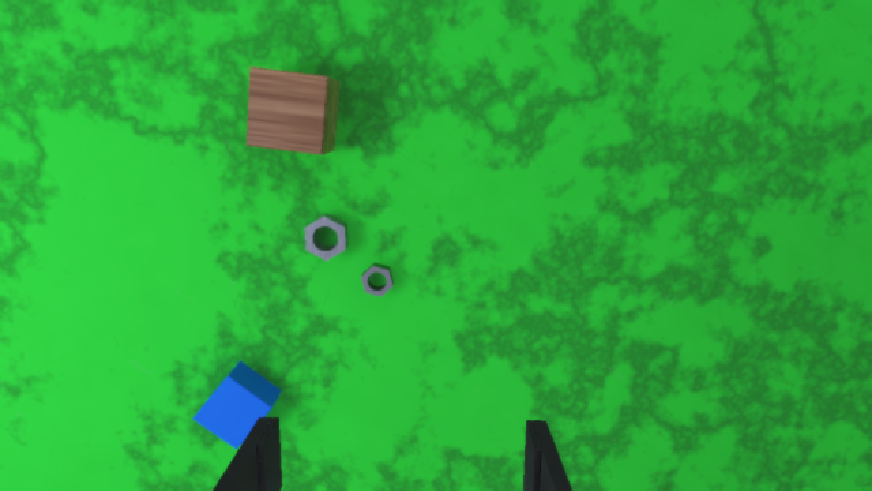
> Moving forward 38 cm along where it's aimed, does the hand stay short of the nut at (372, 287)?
no
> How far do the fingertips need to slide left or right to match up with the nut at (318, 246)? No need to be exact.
left: 7 cm
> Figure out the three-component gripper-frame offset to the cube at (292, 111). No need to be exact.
left: 7 cm; up: 11 cm; forward: 16 cm
